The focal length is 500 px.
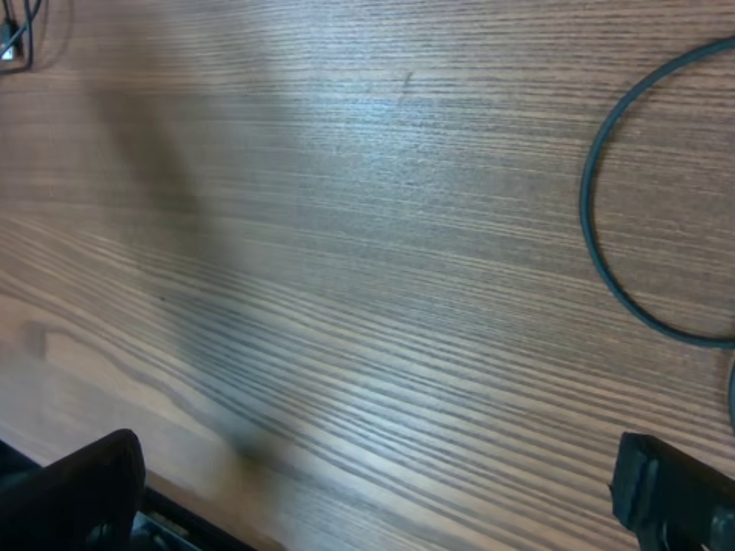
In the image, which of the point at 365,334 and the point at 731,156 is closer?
the point at 731,156

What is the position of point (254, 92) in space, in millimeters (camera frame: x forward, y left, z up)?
(317, 71, 116)

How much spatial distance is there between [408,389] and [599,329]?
0.117 meters

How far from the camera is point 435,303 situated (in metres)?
0.279

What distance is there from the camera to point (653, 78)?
204mm

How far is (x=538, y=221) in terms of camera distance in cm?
24.2

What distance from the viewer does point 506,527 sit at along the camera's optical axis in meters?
0.283

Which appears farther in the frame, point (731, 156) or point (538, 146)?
point (538, 146)

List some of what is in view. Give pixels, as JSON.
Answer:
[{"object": "thick cable", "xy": [587, 224]}]

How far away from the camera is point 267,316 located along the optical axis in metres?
0.349

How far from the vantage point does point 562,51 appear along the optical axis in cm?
22.2

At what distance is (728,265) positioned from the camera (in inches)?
8.02

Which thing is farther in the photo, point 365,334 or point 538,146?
point 365,334

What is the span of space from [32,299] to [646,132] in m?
0.560

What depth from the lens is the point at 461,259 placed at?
26.6cm

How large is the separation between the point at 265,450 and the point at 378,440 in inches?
4.14

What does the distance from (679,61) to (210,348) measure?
34.4 cm

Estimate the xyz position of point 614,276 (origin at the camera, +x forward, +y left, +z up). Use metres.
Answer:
(0.228, -0.116, 0.000)
